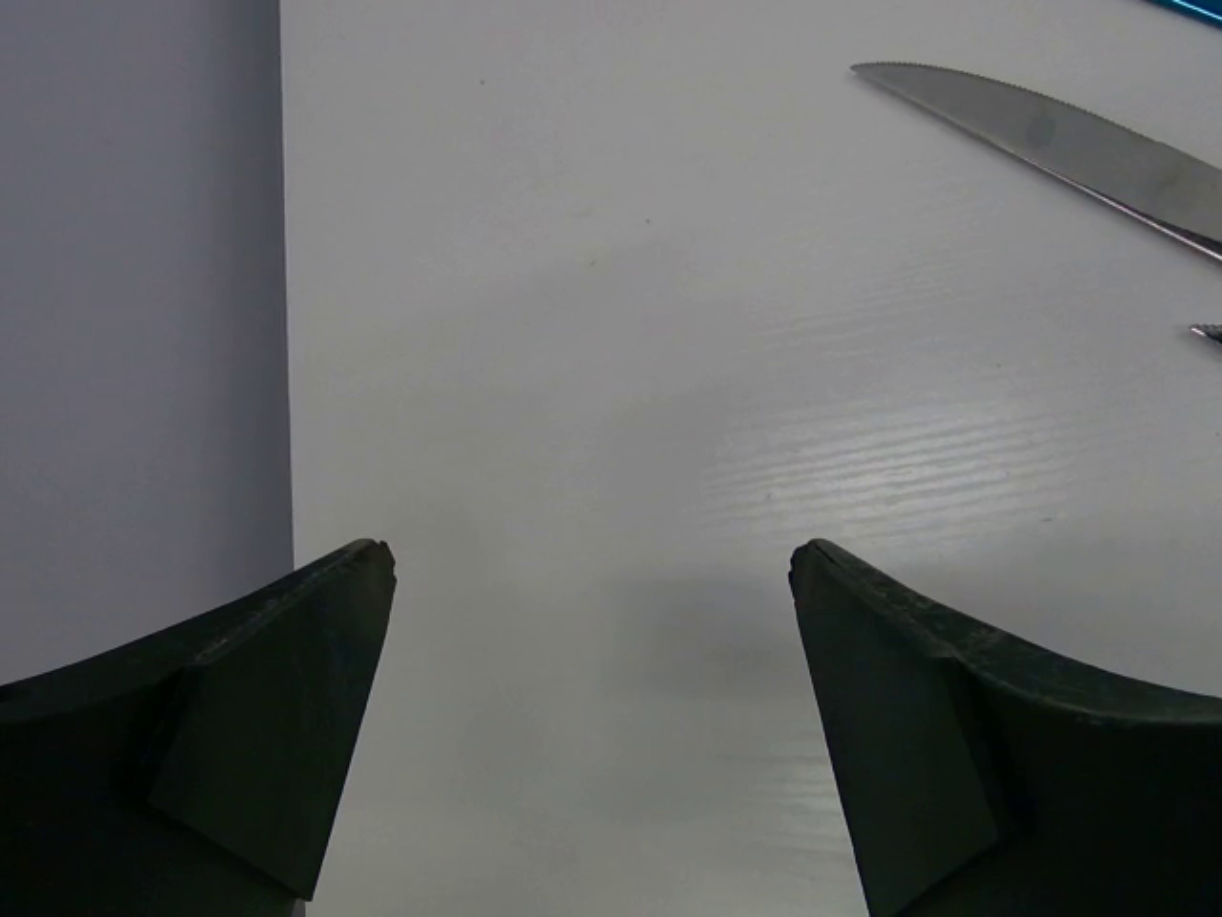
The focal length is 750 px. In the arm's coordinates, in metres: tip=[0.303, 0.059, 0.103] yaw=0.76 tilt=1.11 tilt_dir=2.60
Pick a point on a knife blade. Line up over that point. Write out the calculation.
Knife blade: at (1127, 170)
Going straight down, the gripper lands at: (740, 560)
Offset right in the image ≈ 0.109 m
Offset up in the image ≈ 0.095 m
Image right, in the arm's axes = (cos(yaw), sin(yaw)) = (cos(0.76), sin(0.76)) = (0.725, 0.689)
Image up, in the arm's axes = (-sin(yaw), cos(yaw)) = (-0.689, 0.725)
Move = offset right · image right + offset up · image up = 0.109 · (0.725, 0.689) + 0.095 · (-0.689, 0.725) = (0.014, 0.144) m
Target = tip + move = (0.303, 0.059) + (0.014, 0.144) = (0.317, 0.203) m
Distance to move = √(0.014² + 0.144²) = 0.145 m
Lined up before the move (within 0.02 m)? 0.145 ≥ 0.02, so no
